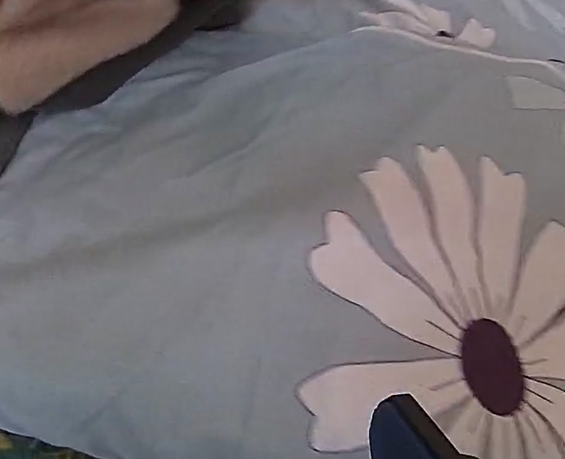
<question>What's the distance to point (69, 9) from the camera position?
A: 0.163 m
B: 0.277 m
C: 0.095 m</question>
<answer>B</answer>
<question>Straight-line distance, point (133, 49) to point (9, 4)?
A: 0.024 m
B: 0.236 m
C: 0.110 m
D: 0.051 m</question>
<answer>C</answer>
<question>depth of point (455, 188)
A: 0.289 m
B: 0.477 m</question>
<answer>A</answer>
<question>Checking: how far is point (193, 100) from my camera right now?
A: 0.333 m
B: 0.161 m
C: 0.078 m
D: 0.687 m</question>
<answer>A</answer>
<question>Distance of point (515, 16) from the lens?
A: 0.497 m
B: 0.239 m</question>
<answer>A</answer>
<question>Please report the distance between the lens and point (1, 77).
A: 0.592 m
B: 0.274 m</question>
<answer>B</answer>
<question>What's the camera depth reading for point (133, 49)?
A: 0.347 m
B: 0.498 m
C: 0.716 m</question>
<answer>A</answer>
<question>Point (9, 4) — depth?
A: 0.245 m
B: 0.880 m
C: 0.465 m</question>
<answer>A</answer>
